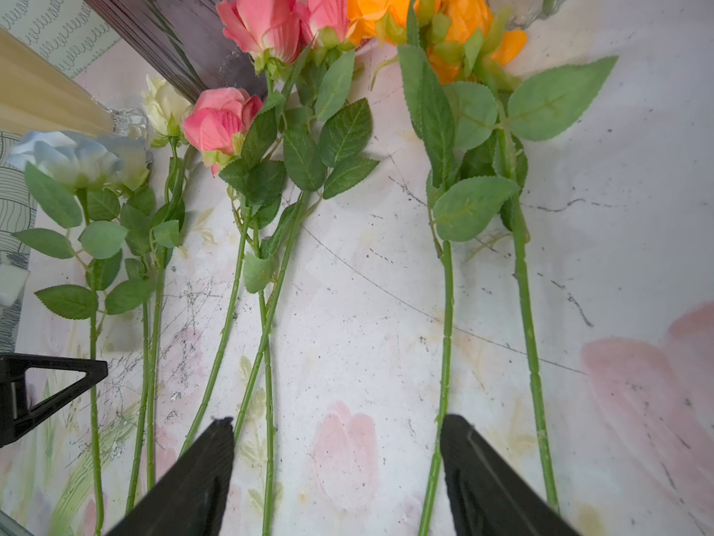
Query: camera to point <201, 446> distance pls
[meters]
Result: Its depth is about 0.076 meters.
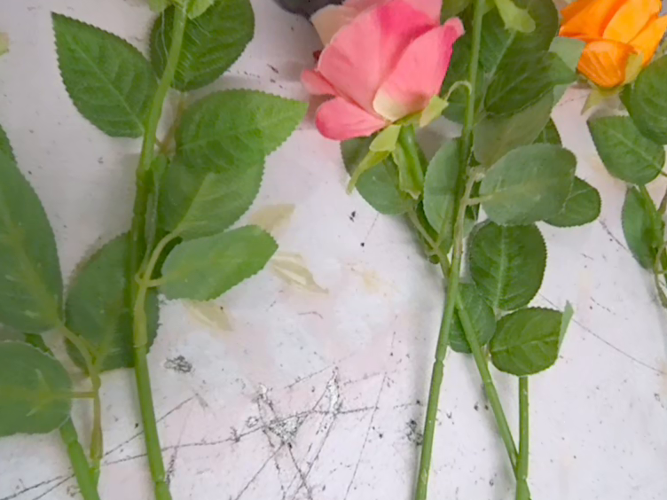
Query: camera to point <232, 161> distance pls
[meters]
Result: Its depth is about 0.239 meters.
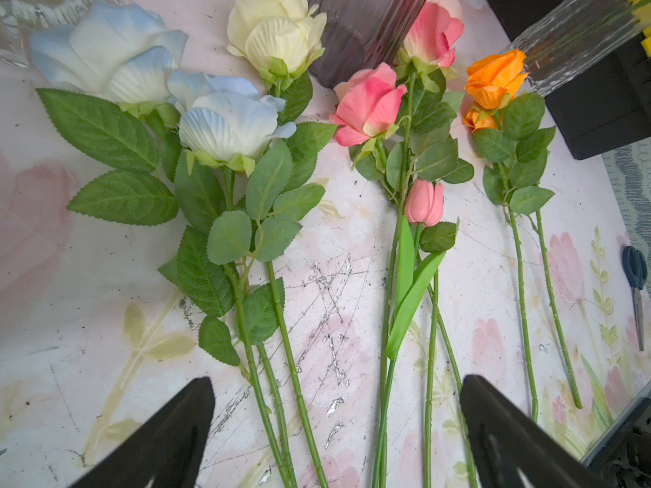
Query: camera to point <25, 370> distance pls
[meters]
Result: Its depth is about 0.168 meters.
